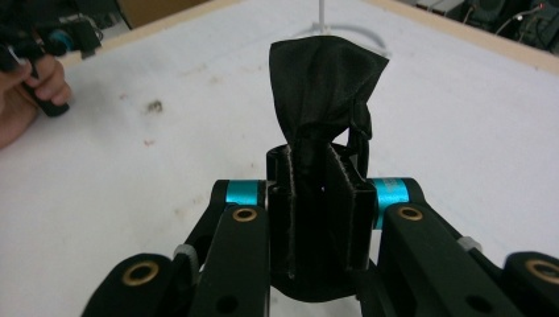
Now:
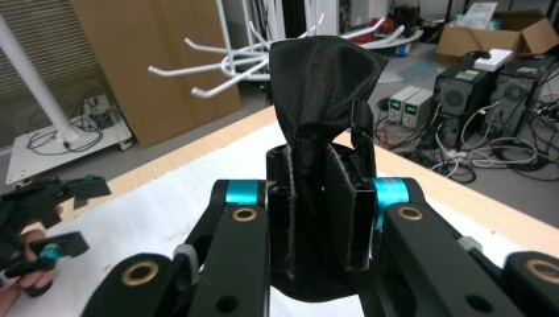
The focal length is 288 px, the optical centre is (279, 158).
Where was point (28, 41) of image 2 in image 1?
out of view
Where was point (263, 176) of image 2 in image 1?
[283, 26]
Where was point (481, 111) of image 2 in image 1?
[518, 17]
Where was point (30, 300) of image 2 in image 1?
[50, 120]
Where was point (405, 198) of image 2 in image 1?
on the gripper
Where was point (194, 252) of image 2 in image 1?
on the gripper
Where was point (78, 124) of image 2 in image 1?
hidden
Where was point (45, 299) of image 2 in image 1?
[64, 119]
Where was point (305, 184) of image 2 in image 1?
moved
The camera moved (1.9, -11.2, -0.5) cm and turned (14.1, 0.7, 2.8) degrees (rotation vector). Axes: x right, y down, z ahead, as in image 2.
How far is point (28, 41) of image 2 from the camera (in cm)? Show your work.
Match in image 1: out of view, so can't triangulate
Estimated depth ≈ 188.1 cm
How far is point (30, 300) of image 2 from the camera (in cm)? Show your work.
Match in image 1: (50, 120)
Lens distortion: small
Corrected for the turn = (50, 120) rotated by (-14.1, -0.7, -2.8) degrees = (44, 203)
Disparity in y = 203 − 300 = -97 px
Pixels from centre = 203 − 158 = 45 px
Depth = (focal length × move down − pixels from centre × move ahead) ÷ disparity = (288 × (-11.2) − 45 × (-0.5)) ÷ (-97) = (-3225.6 − (-22.5)) ÷ (-97) = -3203.1 ÷ (-97) = 33.0 cm
